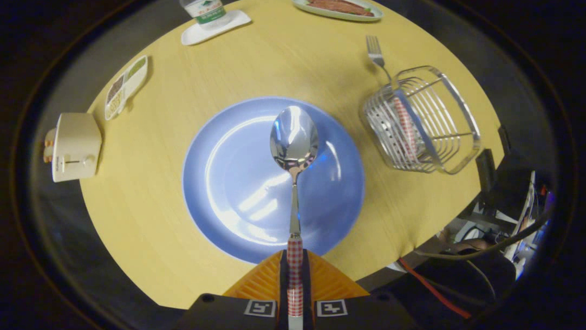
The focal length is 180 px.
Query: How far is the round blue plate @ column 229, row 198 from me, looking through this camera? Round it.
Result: It's roughly 19 centimeters from the lens.
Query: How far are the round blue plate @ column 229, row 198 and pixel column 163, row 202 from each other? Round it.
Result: About 11 centimeters apart.
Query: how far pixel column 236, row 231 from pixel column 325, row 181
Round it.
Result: Just about 12 centimeters.
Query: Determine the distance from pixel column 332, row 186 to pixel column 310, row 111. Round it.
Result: Around 9 centimeters.
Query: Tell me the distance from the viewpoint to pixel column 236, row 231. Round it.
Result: Its depth is about 19 centimeters.
